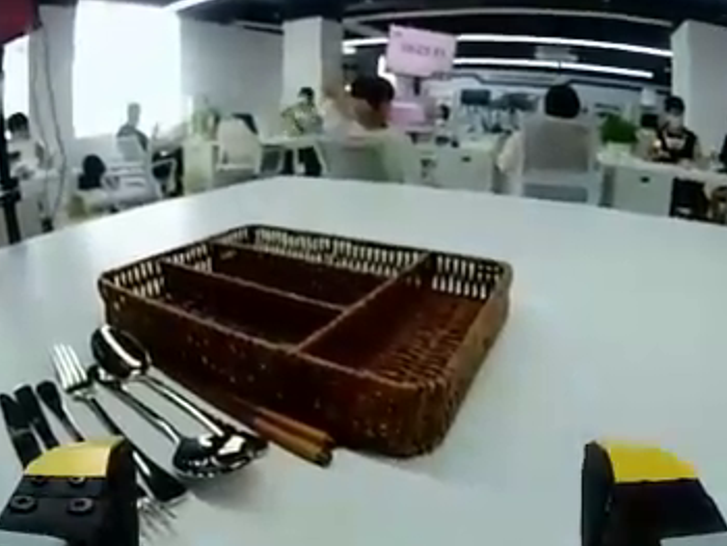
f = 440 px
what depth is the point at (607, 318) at It's about 43 centimetres away.
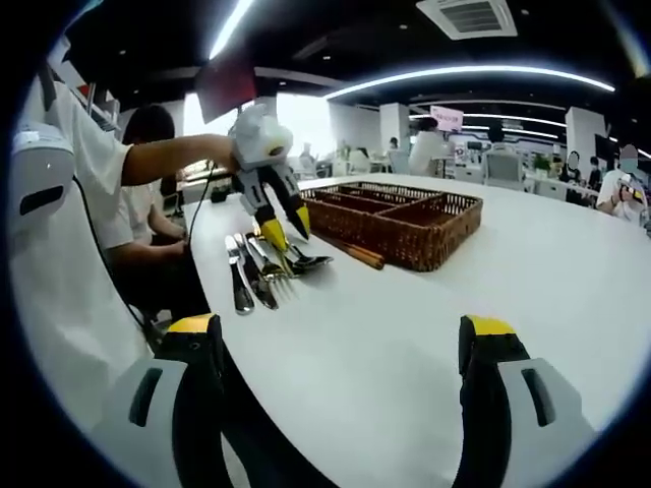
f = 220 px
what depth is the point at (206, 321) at It's about 9 centimetres away.
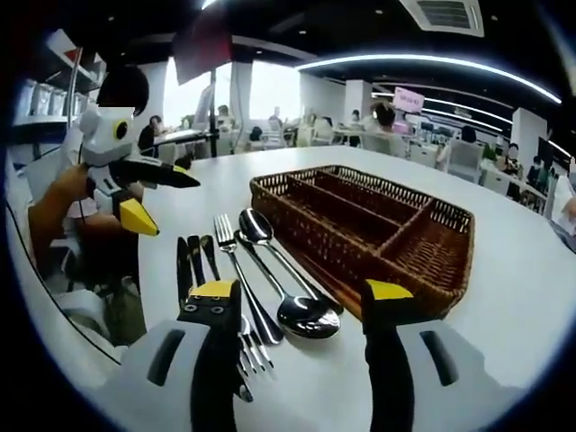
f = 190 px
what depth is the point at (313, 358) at It's about 11 centimetres away.
